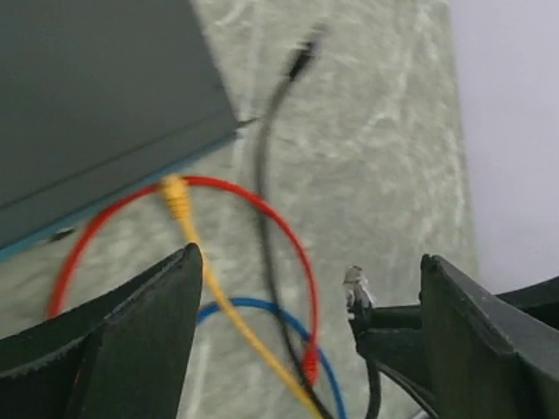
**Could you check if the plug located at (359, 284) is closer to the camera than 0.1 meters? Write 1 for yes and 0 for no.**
0

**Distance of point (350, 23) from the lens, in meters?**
0.538 meters

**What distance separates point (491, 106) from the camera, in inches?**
28.3 inches

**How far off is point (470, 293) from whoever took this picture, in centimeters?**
10.8 centimeters

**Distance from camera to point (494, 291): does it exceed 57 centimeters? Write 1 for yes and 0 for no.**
1

